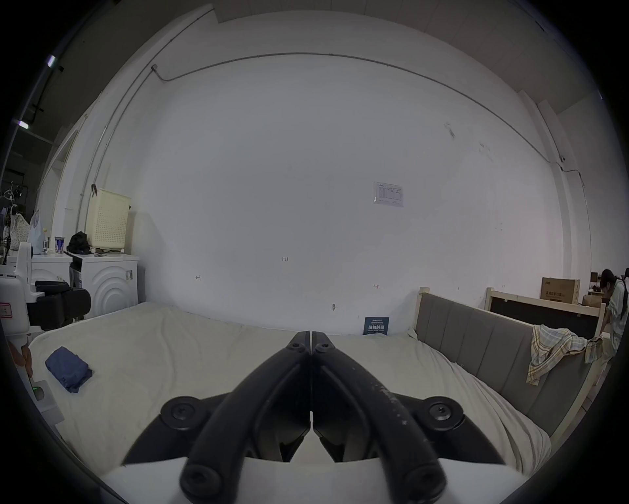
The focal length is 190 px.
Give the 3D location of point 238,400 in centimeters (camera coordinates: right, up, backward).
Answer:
(-2.6, -5.0, -4.6)

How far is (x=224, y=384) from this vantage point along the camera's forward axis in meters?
0.495

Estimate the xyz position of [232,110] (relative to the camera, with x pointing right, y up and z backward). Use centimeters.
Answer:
(-70.9, 122.1, -118.6)

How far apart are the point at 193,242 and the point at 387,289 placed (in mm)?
1407

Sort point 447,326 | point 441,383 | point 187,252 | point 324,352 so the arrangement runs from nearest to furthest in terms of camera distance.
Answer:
point 324,352 < point 441,383 < point 447,326 < point 187,252

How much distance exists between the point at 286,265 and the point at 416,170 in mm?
1198

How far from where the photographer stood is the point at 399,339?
1.016 metres

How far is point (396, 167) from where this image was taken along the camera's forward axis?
1200 millimetres

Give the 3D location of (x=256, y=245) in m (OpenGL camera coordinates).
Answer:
(-0.384, 0.048, -1.175)

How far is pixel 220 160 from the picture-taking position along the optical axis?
46.66 inches

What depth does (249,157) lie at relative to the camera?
3.896ft

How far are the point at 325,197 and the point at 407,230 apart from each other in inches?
24.01

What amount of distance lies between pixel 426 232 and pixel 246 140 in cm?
149.7

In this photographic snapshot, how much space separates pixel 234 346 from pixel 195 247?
0.787 meters

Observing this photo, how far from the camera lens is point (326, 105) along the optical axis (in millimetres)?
1194

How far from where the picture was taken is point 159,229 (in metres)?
1.175

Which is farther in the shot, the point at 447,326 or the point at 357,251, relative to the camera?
the point at 357,251

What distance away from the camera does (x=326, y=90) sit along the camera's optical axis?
119.1cm

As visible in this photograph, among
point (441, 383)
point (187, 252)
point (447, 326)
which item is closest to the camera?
point (441, 383)

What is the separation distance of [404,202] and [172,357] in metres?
1.598

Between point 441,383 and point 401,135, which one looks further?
point 401,135

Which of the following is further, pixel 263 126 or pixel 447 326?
pixel 263 126

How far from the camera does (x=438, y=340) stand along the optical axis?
2.557 ft
